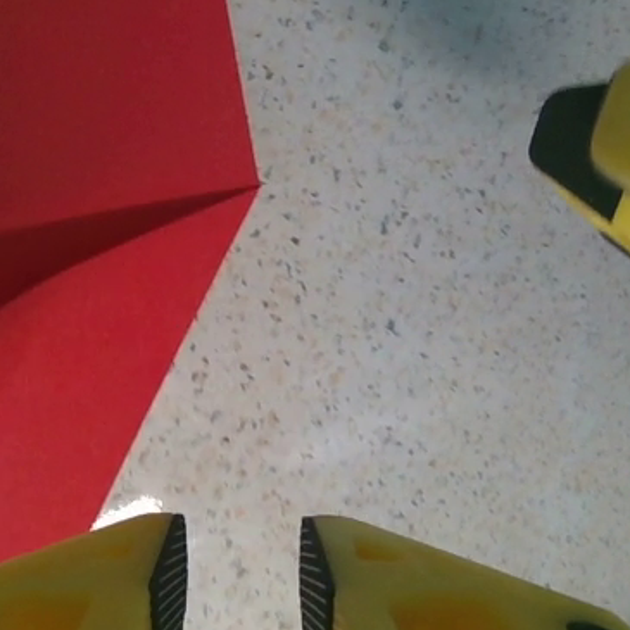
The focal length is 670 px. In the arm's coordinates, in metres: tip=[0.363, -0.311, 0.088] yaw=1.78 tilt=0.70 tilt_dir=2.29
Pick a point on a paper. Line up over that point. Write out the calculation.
Paper: at (26, 145)
Going straight down, the gripper lands at: (51, 407)
Offset right in the image: about -0.003 m
Offset up in the image: about 0.059 m
Image right, in the arm's axes = (cos(yaw), sin(yaw)) = (cos(1.78), sin(1.78)) = (-0.208, 0.978)
Image up, in the arm's axes = (-sin(yaw), cos(yaw)) = (-0.978, -0.208)
Move = offset right * image right + offset up * image up = -0.003 * (-0.208, 0.978) + 0.059 * (-0.978, -0.208) = (-0.057, -0.015) m
New position = tip + move = (0.363, -0.311) + (-0.057, -0.015) = (0.306, -0.326) m
Distance to move = sqrt((-0.057)^2 + (-0.015)^2) = 0.059 m
Lined up to begin with (within 0.02 m)? 0.059 >= 0.02, so no
